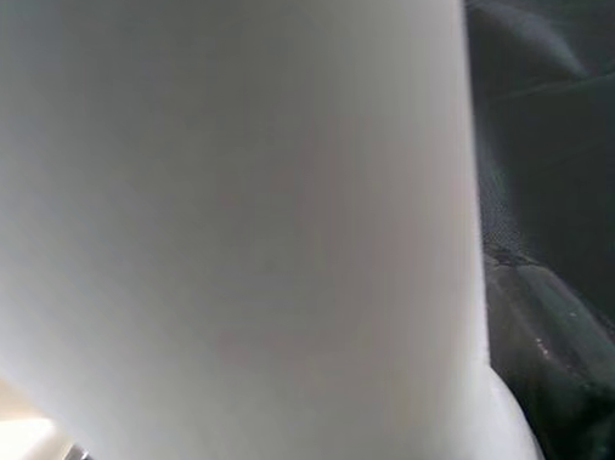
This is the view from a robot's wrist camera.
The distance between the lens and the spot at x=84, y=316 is 5 centimeters.
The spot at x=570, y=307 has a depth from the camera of 7 centimeters.
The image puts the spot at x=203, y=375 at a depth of 6 centimeters.
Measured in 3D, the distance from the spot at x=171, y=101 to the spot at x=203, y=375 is 3 centimeters.
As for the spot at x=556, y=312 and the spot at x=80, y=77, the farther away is the spot at x=556, y=312.
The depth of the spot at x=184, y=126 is 5 centimeters.
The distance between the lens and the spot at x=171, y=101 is 5 centimeters.
